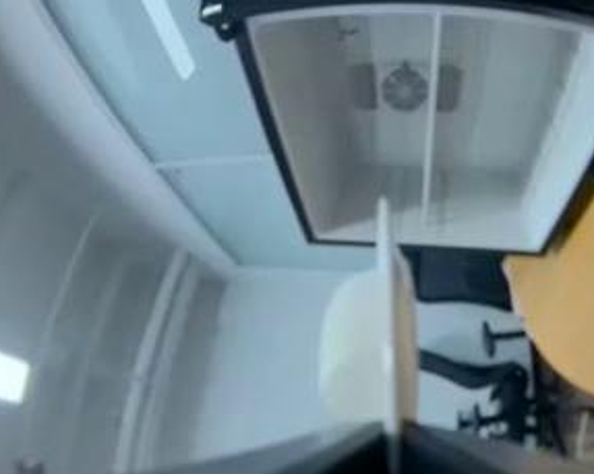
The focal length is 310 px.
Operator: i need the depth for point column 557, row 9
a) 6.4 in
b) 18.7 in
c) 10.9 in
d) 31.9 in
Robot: a
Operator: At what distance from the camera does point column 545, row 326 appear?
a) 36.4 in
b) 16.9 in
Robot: b
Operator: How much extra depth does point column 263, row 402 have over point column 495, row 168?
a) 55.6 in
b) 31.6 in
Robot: a
